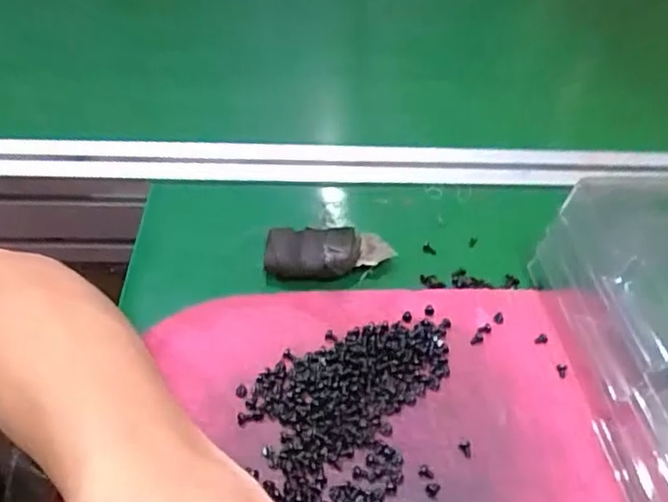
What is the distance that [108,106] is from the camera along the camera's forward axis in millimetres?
1237

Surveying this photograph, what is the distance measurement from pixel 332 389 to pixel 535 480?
0.096 meters

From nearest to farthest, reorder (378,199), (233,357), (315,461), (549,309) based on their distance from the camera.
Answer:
1. (315,461)
2. (233,357)
3. (549,309)
4. (378,199)

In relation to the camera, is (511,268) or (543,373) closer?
(543,373)

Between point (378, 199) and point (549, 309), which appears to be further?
point (378, 199)

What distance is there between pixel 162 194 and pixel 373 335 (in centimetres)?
18.9

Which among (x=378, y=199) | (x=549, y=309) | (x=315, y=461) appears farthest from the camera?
(x=378, y=199)

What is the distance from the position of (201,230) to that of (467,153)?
196 millimetres

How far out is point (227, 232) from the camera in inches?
17.06

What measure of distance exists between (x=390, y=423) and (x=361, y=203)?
0.157 metres

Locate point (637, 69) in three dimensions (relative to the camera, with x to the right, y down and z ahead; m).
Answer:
(0.568, -0.340, 1.162)

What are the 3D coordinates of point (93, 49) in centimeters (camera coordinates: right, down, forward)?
(-47.0, -39.3, 119.1)

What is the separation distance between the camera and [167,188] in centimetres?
40.8

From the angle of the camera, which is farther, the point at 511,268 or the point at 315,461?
the point at 511,268

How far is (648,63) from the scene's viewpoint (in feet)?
3.774

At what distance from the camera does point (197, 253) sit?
1.450 feet

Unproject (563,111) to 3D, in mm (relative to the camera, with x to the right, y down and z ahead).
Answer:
(448, -273, 1211)

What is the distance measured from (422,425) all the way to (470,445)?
0.075 ft

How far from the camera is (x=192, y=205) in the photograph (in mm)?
413

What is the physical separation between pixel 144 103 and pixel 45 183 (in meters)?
0.800

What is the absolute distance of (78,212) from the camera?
433 millimetres

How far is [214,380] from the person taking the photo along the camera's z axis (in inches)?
11.41

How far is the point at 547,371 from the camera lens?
0.307 meters
